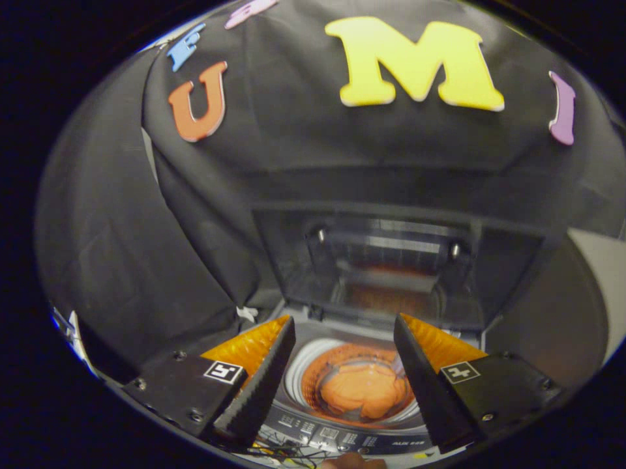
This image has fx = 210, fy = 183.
Between the spot at pixel (261, 181) and the spot at pixel (172, 246), the one that comes first in depth is the spot at pixel (261, 181).
Given the spot at pixel (458, 227) and the spot at pixel (450, 148), the farther one from the lens is the spot at pixel (450, 148).
The spot at pixel (312, 152) has a depth from the camera of 0.495 m.
In this image, the depth of the spot at pixel (516, 183) is roughly 0.314 m.
The estimated depth of the spot at pixel (215, 266) from the camera is 0.957 m.
